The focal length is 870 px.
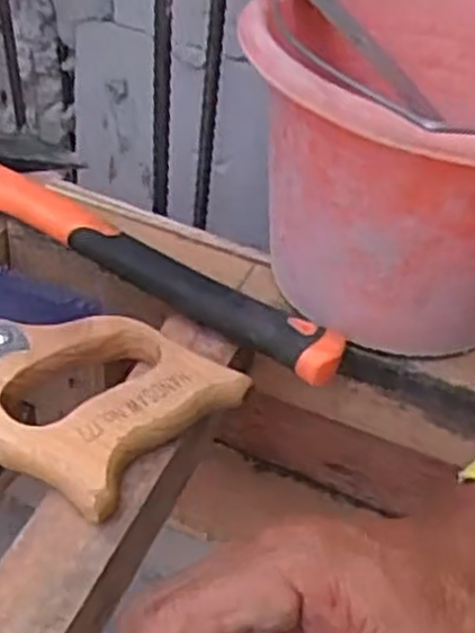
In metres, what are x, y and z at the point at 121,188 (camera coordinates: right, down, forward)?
(-0.110, -0.118, 0.830)

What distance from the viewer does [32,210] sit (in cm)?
58.7

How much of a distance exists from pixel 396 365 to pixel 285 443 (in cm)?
18.7

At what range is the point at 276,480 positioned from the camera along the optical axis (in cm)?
71.2

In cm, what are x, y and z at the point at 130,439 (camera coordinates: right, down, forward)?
(-5.5, 6.4, 44.1)

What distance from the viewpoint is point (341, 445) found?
687 mm

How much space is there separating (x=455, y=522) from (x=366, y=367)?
28.1cm

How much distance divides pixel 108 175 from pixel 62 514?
0.461 meters

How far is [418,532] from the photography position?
0.257m

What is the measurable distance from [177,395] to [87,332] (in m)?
0.073

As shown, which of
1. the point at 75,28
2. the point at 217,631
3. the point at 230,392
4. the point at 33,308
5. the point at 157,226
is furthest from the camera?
the point at 75,28

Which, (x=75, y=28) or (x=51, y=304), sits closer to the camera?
(x=51, y=304)

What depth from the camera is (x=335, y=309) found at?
526mm

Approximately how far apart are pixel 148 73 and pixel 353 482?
384 mm

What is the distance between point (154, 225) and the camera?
60.9cm

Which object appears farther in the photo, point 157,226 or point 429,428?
point 157,226

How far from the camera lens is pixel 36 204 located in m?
0.583

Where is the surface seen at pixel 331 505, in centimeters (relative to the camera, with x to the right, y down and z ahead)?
(7.8, 15.8, 71.0)

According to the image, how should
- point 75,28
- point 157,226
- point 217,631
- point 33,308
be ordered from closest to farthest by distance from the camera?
point 217,631 < point 33,308 < point 157,226 < point 75,28

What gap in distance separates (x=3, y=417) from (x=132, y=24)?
1.347ft

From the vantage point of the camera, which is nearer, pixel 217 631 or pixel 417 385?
pixel 217 631

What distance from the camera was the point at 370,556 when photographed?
0.240 meters

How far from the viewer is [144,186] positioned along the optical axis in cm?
82.8
